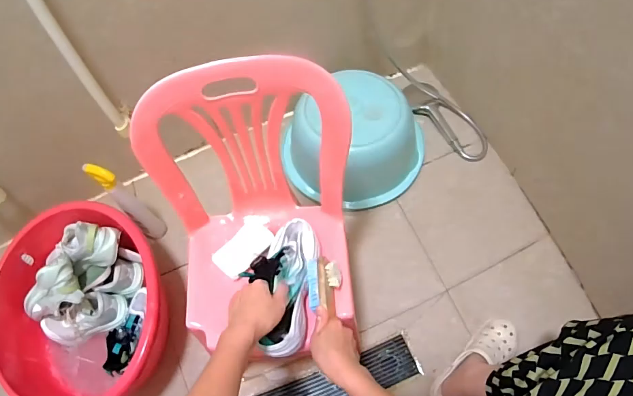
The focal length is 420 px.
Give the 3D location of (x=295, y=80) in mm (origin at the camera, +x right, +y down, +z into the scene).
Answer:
(-27, -150, 527)

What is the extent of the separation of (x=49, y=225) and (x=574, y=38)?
4.007 feet

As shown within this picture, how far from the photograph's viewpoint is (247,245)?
71.3 cm

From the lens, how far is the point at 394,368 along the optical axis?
2.814ft

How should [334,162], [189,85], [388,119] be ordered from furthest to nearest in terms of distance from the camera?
[388,119] → [334,162] → [189,85]

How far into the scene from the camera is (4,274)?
2.910 ft

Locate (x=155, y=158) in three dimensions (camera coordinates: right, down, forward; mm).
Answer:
(-235, -60, 583)

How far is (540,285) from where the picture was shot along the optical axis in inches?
35.02

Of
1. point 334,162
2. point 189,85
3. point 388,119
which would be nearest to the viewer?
point 189,85

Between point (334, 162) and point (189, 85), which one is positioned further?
point (334, 162)

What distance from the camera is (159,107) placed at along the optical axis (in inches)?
20.68

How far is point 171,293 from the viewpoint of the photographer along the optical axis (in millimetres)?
957

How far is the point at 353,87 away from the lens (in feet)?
3.18

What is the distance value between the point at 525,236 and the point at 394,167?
1.237 feet

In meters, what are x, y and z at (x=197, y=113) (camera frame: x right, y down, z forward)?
(-0.163, -0.116, 0.557)

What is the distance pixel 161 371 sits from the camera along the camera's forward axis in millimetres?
881

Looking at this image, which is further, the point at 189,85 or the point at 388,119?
the point at 388,119

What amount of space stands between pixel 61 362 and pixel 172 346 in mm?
327

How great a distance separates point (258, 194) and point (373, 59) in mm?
617

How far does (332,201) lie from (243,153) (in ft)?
0.55

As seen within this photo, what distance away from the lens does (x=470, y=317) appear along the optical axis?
87.9 centimetres

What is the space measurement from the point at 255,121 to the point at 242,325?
0.914 ft
